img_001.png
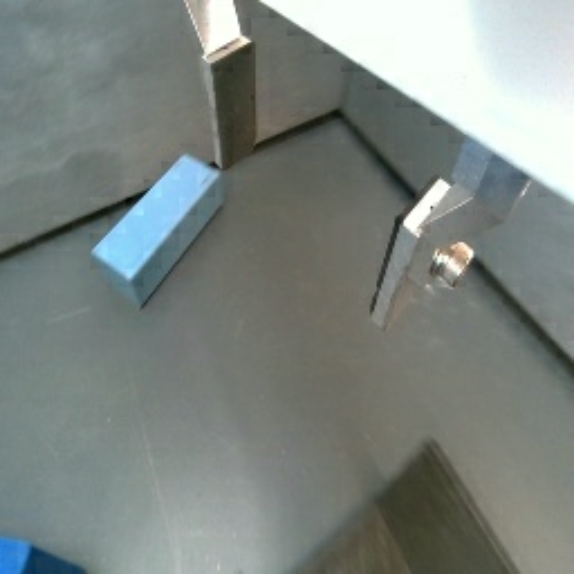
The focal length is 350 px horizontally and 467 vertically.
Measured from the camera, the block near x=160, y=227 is 25.8 cm away.
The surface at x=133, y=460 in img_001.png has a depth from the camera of 20.2 cm.
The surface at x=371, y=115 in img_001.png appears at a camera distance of 34.0 cm.
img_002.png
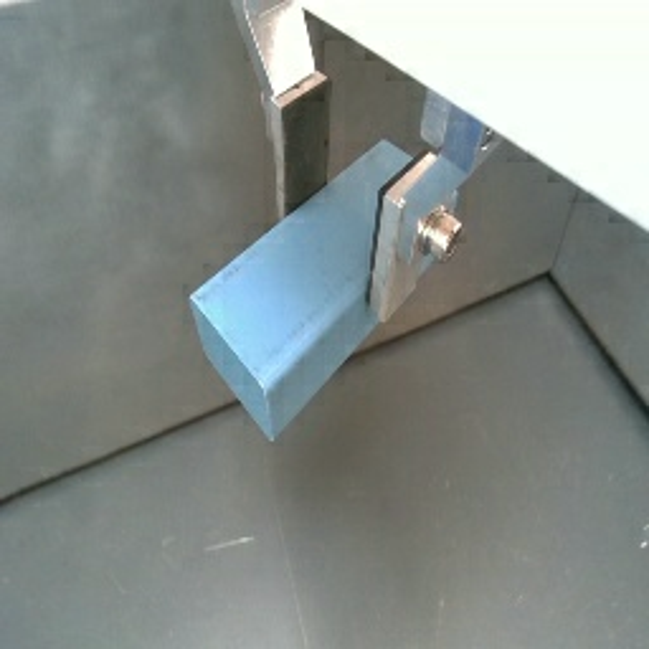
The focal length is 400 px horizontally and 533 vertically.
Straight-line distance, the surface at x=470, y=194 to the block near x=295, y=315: 21.4 cm.
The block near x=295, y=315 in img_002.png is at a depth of 13.4 cm.
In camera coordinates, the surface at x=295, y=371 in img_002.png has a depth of 12.8 cm.
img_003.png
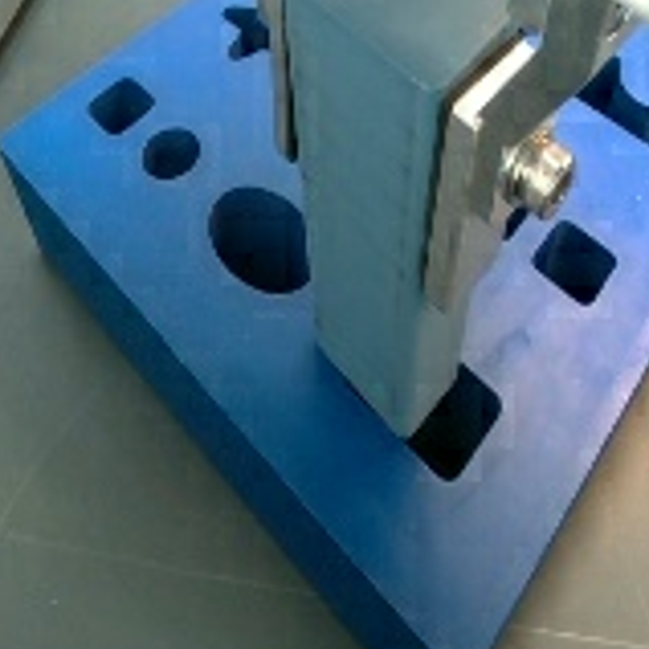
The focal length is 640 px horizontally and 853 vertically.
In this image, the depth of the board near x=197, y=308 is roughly 21.5 cm.
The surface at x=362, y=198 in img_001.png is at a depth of 31.0 cm.
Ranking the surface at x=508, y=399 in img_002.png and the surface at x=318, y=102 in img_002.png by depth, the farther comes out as the surface at x=508, y=399 in img_002.png.
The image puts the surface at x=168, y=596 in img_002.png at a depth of 22.6 cm.
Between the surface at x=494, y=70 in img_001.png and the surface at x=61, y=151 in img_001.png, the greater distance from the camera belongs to the surface at x=61, y=151 in img_001.png.
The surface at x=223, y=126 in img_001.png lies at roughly 16.2 cm from the camera.
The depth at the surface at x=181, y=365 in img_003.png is 20.8 cm.
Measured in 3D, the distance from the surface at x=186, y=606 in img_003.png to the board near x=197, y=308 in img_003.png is 7.7 cm.
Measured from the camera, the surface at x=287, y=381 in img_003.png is 20.1 cm away.
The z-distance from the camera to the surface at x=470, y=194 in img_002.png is 29.4 cm.
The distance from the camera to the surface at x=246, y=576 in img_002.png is 23.0 cm.
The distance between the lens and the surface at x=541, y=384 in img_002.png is 28.4 cm.
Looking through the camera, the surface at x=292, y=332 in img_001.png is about 24.4 cm away.
